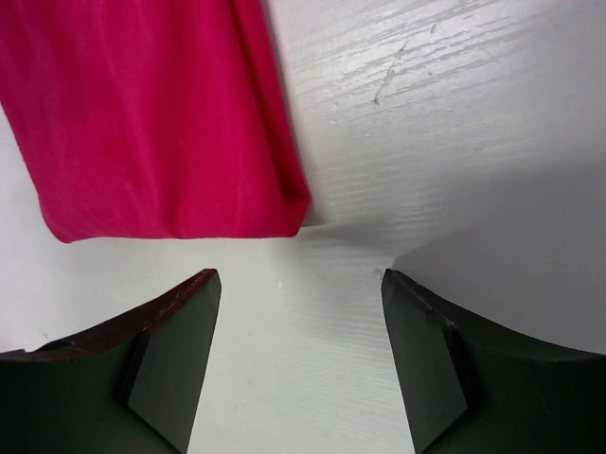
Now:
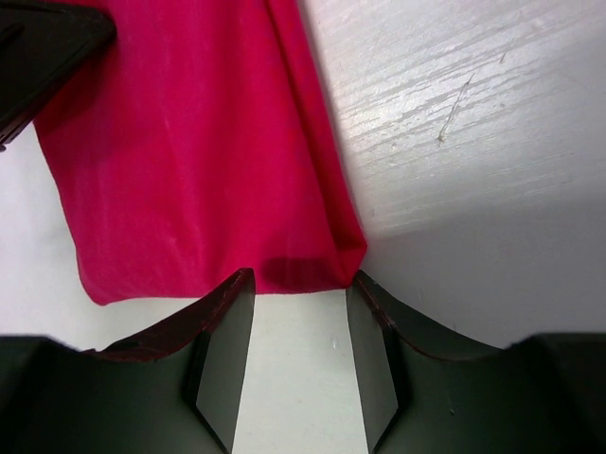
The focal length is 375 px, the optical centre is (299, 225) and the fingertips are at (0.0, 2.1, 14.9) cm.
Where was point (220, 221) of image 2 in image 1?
[173, 167]
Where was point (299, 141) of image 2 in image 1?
[248, 93]
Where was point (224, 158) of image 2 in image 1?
[177, 104]
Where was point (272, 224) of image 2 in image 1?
[222, 172]
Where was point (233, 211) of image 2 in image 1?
[186, 157]
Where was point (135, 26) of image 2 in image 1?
out of view
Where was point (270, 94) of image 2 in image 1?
[220, 43]
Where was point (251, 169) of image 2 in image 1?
[202, 118]
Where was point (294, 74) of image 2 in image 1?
[243, 25]
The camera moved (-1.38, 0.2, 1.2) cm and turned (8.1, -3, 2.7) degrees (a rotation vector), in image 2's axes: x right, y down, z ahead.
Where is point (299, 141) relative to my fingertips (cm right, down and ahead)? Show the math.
Match in image 1: (248, 93)
Lens distortion: small
Without the rotation = (248, 93) rotated by (-8.1, 3, -2.7) degrees = (265, 153)
Parallax in x = 265 - 299 = -34 px
Pixels from centre = 265 - 299 = -34 px
Depth = (focal length · move right - pixels from centre · move ahead) / parallax = (375 · (-1.38) - (-34) · 1.2) / (-34) = (-517.5 - (-40.8)) / (-34) = -476.7 / (-34) = 14.0 cm
Right of the camera = (x - centre x) · depth / focal length = (299 - 299) · 14.0 / 375 = 0.0 cm
Down from the camera = (y - centre y) · depth / focal length = (141 - 225) · 14.0 / 375 = -3.1 cm
Offset = (right, down, depth) - fingertips = (0.0, -3.1, 14.0) - (0.0, 2.1, 14.9) = (0.0, -5.2, -0.9) cm
Would the fingertips close on that exact spot? no
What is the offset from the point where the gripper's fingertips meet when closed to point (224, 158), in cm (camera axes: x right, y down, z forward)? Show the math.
Match in image 1: (177, 104)
Lens distortion: small
Without the rotation = (177, 104) rotated by (-8.1, 3, -2.7) degrees = (198, 167)
Parallax in x = 198 - 224 = -26 px
Pixels from centre = 198 - 299 = -101 px
Depth = (focal length · move right - pixels from centre · move ahead) / parallax = (375 · (-1.38) - (-101) · 1.2) / (-26) = (-517.5 - (-121.2)) / (-26) = -396.3 / (-26) = 15.2 cm
Right of the camera = (x - centre x) · depth / focal length = (224 - 299) · 15.2 / 375 = -3.0 cm
Down from the camera = (y - centre y) · depth / focal length = (158 - 225) · 15.2 / 375 = -2.7 cm
Offset = (right, down, depth) - fingertips = (-3.0, -2.7, 15.2) - (0.0, 2.1, 14.9) = (-3.0, -4.8, 0.3) cm
Would the fingertips close on that exact spot? no
